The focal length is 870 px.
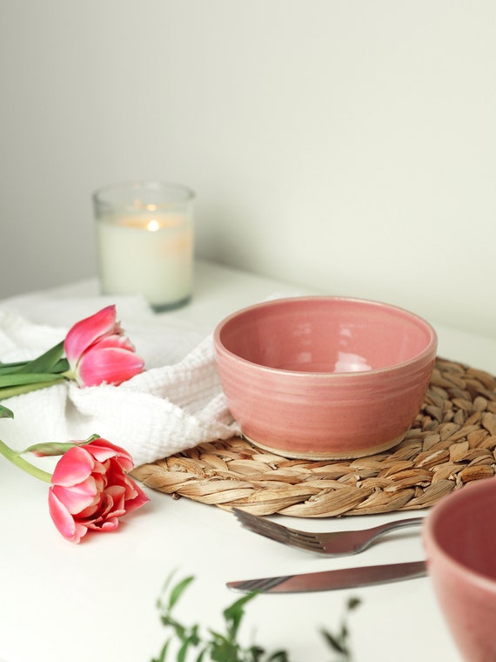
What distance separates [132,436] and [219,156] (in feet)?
1.87

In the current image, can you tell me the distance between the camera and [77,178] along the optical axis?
1.36 metres

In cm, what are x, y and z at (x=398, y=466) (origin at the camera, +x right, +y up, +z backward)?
(10, -9, -58)

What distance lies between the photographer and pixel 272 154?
1.02 meters

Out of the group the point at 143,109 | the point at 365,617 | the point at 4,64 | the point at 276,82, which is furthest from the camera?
the point at 4,64

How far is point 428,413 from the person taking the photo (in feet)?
2.22

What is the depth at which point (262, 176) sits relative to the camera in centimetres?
104

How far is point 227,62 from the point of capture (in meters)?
1.04

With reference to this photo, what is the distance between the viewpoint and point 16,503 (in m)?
0.59

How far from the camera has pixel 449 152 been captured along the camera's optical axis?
2.81 feet

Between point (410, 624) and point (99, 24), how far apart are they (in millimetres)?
995

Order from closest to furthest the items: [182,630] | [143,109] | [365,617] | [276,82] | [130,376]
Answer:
[182,630]
[365,617]
[130,376]
[276,82]
[143,109]

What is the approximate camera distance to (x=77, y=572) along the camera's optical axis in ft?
1.68

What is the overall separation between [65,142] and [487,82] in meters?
0.75

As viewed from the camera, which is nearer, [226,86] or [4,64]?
[226,86]

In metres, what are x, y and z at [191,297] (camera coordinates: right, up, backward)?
(-0.07, 0.04, -1.01)

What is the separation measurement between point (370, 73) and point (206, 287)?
32 cm

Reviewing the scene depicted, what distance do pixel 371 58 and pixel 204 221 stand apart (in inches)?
13.5

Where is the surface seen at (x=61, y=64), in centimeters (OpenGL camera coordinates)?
(-28, 40, -130)

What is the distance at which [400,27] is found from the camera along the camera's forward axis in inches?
33.4

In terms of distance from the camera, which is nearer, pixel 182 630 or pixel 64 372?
pixel 182 630

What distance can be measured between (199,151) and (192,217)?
0.15 meters
